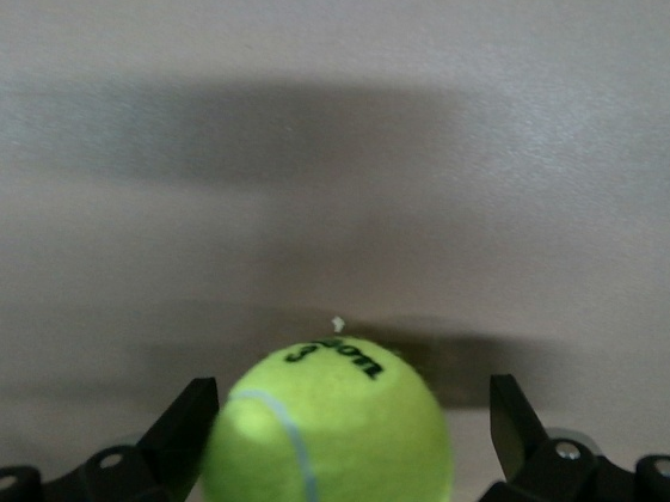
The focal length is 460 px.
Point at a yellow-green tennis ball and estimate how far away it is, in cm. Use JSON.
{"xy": [330, 421], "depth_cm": 11.1}
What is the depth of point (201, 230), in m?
0.15
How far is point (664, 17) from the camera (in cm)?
13.8
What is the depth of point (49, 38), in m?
0.14
